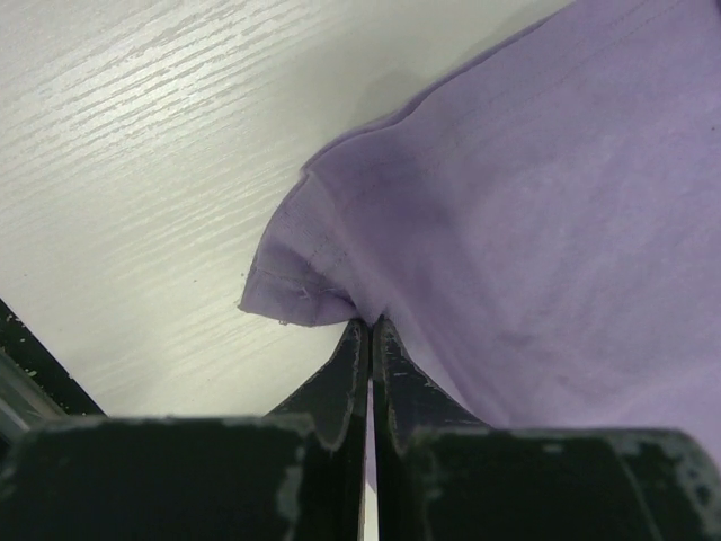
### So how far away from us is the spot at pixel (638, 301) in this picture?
0.212 meters

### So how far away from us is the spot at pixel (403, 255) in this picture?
0.190 meters

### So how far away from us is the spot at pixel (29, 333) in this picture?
0.190 meters

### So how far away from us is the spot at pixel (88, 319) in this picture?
0.189 meters

